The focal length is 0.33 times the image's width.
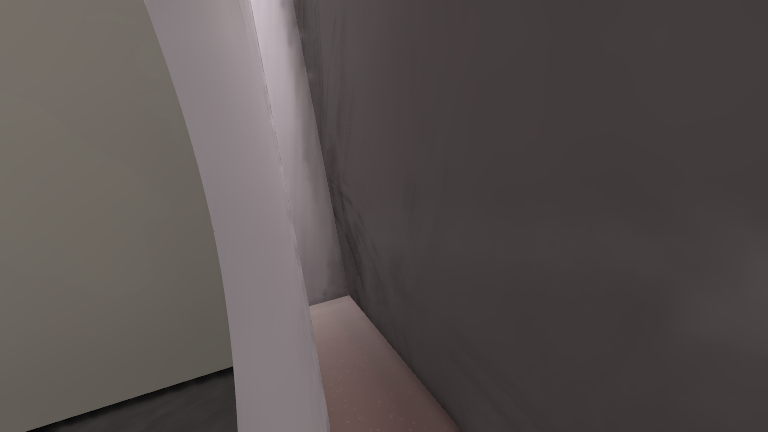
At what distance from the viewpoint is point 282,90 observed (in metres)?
1.08

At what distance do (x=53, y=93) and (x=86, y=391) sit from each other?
2.118 ft

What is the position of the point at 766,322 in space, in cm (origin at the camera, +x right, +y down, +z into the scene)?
(14.0, 3.9, 10.0)

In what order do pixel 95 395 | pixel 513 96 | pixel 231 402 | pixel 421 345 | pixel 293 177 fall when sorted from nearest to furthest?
pixel 513 96 < pixel 421 345 < pixel 231 402 < pixel 95 395 < pixel 293 177

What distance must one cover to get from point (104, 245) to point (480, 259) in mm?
793

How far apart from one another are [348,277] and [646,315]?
964 millimetres

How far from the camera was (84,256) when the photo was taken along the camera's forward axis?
1.958 ft

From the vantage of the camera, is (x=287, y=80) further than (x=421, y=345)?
Yes

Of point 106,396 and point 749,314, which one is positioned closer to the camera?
point 749,314

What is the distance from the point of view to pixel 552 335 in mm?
192

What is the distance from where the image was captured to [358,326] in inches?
30.36

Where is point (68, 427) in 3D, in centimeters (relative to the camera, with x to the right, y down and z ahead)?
(-64.7, 43.4, 56.3)

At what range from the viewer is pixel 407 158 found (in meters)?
0.36

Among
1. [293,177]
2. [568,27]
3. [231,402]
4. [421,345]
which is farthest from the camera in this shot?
[293,177]

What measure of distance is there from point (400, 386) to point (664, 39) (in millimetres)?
520

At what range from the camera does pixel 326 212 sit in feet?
3.62

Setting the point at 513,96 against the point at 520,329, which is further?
the point at 520,329

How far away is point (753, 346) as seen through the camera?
0.10 meters

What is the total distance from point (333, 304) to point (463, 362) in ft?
2.56

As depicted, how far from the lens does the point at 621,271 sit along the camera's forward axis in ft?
0.47

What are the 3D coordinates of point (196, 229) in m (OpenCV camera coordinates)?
(-0.453, 0.033, 0.663)

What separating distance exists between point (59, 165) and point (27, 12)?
1.098 feet

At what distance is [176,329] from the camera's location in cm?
64.1
